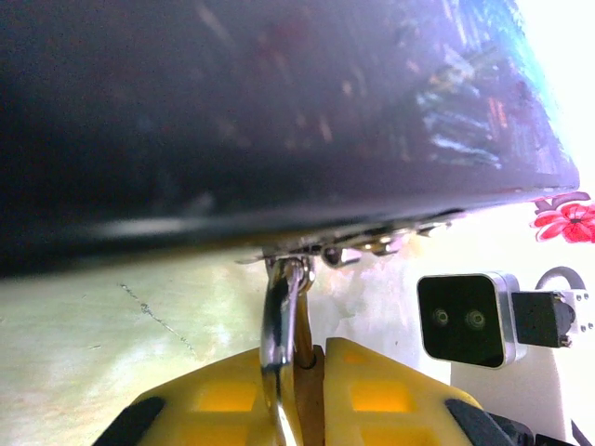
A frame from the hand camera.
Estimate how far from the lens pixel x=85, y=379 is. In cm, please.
About 10.4 centimetres.
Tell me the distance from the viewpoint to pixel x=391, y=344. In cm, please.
Roughly 27.4 centimetres from the viewpoint.
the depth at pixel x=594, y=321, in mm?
Somewhere near 168 millimetres.
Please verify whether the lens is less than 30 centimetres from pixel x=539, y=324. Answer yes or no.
Yes
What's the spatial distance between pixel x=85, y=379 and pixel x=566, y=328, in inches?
Straight line: 7.2 inches.
